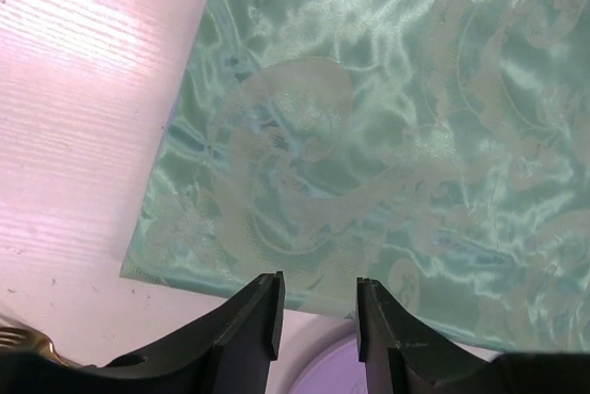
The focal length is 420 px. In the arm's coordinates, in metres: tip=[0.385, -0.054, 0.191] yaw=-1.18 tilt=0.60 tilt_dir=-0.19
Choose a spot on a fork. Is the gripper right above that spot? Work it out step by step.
Fork: pixel (8, 336)
Going straight down, the gripper lands at: (241, 174)
Gap right in the picture ≈ -0.170 m
Gap up in the picture ≈ -0.104 m
Picture right, in the arm's axes = (cos(yaw), sin(yaw)) = (cos(-1.18), sin(-1.18)) = (0.381, -0.925)
Picture up, in the arm's axes = (-sin(yaw), cos(yaw)) = (0.925, 0.381)
Move = gap right × picture right + gap up × picture up = -0.170 × (0.381, -0.925) + (-0.104) × (0.925, 0.381) = (-0.161, 0.118) m
Goal = tip + move = (0.385, -0.054) + (-0.161, 0.118) = (0.224, 0.064) m
Length of the move = √((-0.161)² + 0.118²) = 0.200 m
Lined up (within 0.02 m)? 0.200 ≥ 0.02, so no
